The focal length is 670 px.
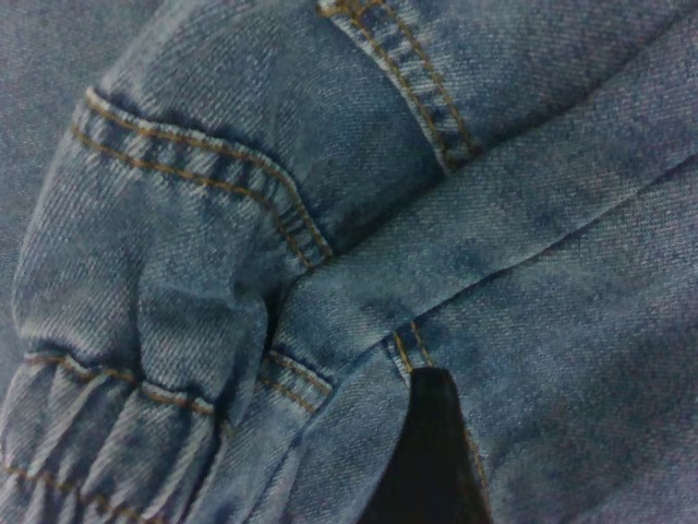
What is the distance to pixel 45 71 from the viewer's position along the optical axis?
19.0cm

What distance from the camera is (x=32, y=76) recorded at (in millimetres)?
192

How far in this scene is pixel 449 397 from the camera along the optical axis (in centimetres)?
11.2

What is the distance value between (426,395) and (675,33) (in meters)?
0.114

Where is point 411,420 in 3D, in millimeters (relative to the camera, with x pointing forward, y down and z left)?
(102, 23, -8)

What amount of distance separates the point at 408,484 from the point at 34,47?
165 mm

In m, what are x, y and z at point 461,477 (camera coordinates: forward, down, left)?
(0.090, 0.028, -0.014)

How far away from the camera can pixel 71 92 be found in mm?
197

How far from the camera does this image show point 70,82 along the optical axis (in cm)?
19.5

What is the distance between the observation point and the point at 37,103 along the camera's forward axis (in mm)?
200

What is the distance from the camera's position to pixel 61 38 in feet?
0.606

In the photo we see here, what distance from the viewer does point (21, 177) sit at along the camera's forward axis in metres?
0.214

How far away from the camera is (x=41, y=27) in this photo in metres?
0.184

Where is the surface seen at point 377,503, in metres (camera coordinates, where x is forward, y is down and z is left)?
(0.081, 0.028, -0.003)

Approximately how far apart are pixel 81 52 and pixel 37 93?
2.0 cm
